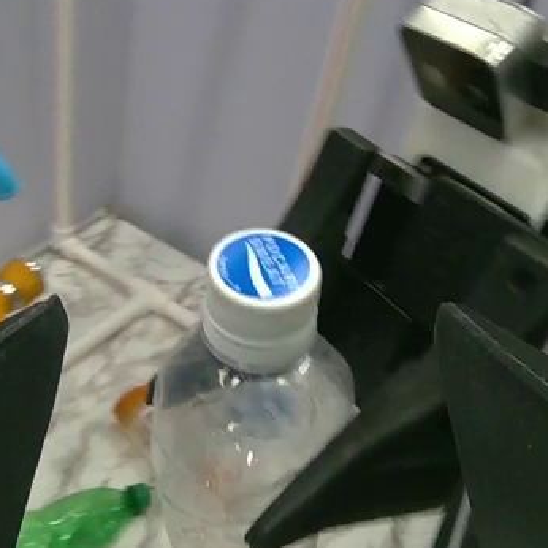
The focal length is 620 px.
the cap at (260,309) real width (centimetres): 2.8
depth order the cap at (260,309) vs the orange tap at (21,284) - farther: orange tap
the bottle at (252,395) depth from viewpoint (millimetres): 171
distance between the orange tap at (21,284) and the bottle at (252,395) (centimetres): 38.9
